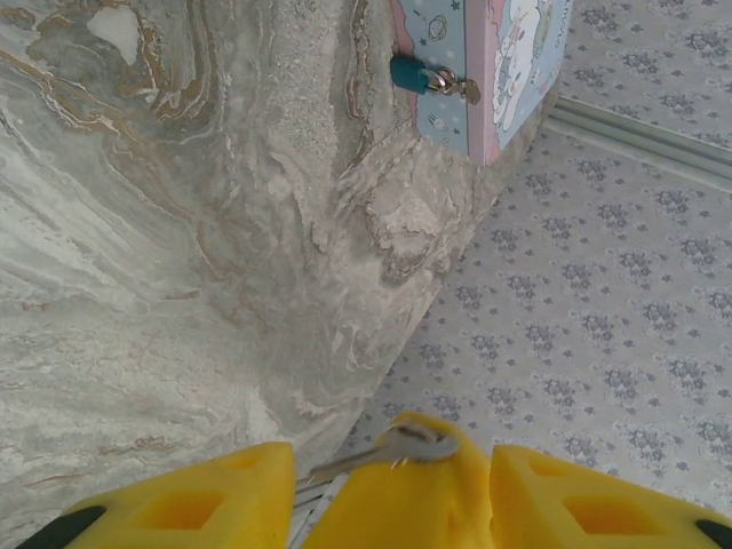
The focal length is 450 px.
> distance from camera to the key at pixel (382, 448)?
In camera coordinates, the key at pixel (382, 448) has a depth of 9.7 centimeters.
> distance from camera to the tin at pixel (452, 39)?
In camera coordinates, the tin at pixel (452, 39) has a depth of 28.9 centimeters.
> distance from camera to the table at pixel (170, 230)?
In camera coordinates, the table at pixel (170, 230) has a depth of 24.6 centimeters.
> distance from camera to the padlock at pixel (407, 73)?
In camera coordinates, the padlock at pixel (407, 73) has a depth of 32.8 centimeters.
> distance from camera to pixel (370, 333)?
In camera coordinates, pixel (370, 333) has a depth of 58.9 centimeters.
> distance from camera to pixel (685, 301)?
In camera coordinates, pixel (685, 301) has a depth of 66.1 centimeters.
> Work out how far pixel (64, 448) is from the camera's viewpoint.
Pixel (64, 448) sits 26.3 centimeters from the camera.
